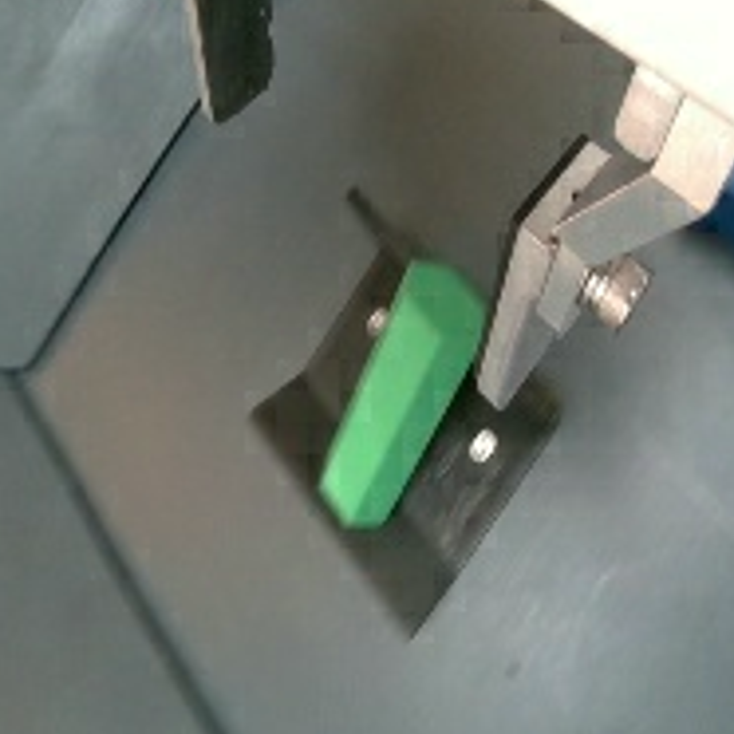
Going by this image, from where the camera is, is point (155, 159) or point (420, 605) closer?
point (420, 605)

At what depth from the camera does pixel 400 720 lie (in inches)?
12.97

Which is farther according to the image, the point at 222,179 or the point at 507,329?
the point at 222,179

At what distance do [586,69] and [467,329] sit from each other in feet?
0.512

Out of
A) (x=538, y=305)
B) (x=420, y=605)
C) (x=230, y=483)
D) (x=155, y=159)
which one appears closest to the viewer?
(x=538, y=305)

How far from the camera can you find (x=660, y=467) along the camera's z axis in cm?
30.9

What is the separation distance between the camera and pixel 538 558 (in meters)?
0.320

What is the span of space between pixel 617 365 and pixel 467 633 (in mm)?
128

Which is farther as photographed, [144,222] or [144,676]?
[144,222]

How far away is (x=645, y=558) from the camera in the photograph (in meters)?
0.307

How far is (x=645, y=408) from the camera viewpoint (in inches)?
12.34

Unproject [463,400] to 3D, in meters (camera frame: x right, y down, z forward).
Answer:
(0.051, 0.013, 0.330)

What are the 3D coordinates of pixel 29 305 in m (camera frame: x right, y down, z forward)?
(-0.230, -0.031, 0.403)

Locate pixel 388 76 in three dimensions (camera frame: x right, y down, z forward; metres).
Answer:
(0.013, -0.132, 0.368)

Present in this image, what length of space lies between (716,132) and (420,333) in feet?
0.543

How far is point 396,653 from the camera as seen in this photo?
333mm

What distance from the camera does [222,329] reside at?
38.1cm

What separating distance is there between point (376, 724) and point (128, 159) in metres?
0.300

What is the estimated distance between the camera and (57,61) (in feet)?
1.195

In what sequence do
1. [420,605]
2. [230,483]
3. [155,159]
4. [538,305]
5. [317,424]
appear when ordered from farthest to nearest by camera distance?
[155,159], [230,483], [317,424], [420,605], [538,305]

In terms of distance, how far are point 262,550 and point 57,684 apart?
12.5 cm

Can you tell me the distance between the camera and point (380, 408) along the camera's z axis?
277 millimetres

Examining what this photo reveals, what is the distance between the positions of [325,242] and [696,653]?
24.6 centimetres
